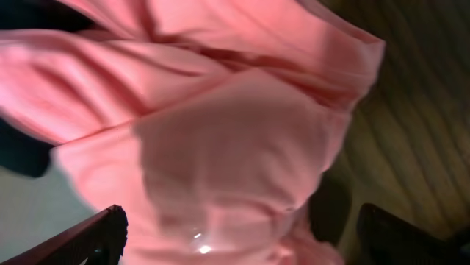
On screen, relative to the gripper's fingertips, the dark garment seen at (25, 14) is higher.
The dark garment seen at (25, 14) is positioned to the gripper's left.
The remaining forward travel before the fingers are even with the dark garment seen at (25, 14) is 3.2 centimetres.
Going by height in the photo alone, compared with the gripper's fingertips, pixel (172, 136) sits higher.
